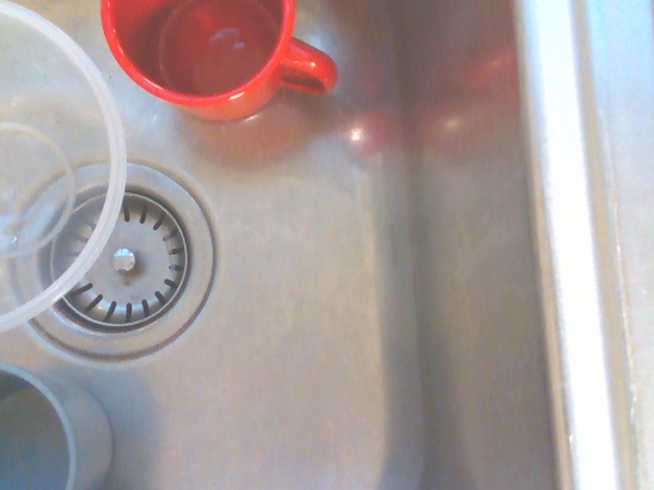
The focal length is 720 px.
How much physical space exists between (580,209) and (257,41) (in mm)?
239

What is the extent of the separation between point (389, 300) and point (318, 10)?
164 millimetres

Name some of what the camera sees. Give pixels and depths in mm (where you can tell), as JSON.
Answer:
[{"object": "drain", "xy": [122, 262], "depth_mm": 391}, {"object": "clear bowl", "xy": [0, 166]}, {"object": "red cup", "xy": [203, 28], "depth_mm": 395}, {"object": "grey cup", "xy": [6, 449], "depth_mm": 383}]

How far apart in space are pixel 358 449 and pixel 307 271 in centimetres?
9.9

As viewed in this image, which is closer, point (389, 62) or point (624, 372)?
point (624, 372)

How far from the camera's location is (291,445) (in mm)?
391

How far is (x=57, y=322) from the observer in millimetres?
388

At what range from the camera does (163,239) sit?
393mm

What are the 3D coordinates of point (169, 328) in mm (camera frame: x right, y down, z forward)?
(-85, 45, 390)

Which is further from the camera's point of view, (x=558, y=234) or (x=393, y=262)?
(x=393, y=262)

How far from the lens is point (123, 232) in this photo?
393 millimetres

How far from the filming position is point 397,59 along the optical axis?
382mm

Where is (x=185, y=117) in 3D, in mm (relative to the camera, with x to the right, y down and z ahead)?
(-78, -70, 397)

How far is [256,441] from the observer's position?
0.390 meters

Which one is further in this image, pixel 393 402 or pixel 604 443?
pixel 393 402

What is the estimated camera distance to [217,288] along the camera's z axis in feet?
1.291

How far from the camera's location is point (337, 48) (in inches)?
15.65

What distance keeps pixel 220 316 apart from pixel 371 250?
0.294ft
